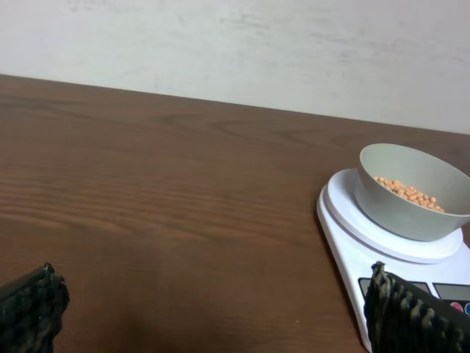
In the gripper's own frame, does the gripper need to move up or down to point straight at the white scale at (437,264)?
down
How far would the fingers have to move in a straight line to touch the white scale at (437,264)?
299 millimeters
